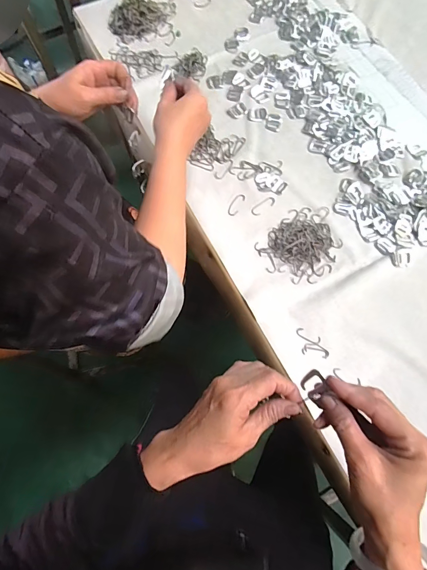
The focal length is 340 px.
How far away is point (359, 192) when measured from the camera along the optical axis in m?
0.543

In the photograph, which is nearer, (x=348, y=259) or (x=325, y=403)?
(x=325, y=403)

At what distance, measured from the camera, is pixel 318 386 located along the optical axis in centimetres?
29.3

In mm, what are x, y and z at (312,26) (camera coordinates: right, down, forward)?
(197, -512, 671)

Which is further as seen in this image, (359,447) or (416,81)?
(416,81)

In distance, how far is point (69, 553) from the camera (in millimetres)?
280

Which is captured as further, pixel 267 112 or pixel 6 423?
pixel 6 423

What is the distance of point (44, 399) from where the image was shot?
132.8cm

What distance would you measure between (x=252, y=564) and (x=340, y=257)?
0.391 metres

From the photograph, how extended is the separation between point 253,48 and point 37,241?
659mm

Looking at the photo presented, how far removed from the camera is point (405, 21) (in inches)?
27.09

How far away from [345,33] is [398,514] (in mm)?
805

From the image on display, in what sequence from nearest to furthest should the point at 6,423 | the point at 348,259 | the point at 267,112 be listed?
the point at 348,259 < the point at 267,112 < the point at 6,423

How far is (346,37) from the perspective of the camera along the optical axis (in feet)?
2.193

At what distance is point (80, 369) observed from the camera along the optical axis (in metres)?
1.108

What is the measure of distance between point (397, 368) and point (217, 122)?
19.26 inches

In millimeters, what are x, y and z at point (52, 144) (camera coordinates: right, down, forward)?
(-94, -82, 195)

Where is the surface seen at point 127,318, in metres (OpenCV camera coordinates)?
(-0.074, 0.029, 0.289)

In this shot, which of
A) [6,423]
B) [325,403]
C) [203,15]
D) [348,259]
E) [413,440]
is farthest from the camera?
[6,423]

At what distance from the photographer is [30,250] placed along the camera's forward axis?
0.204 m

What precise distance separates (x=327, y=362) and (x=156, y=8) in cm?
76.4

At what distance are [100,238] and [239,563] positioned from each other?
0.282 m

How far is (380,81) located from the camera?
63.2cm
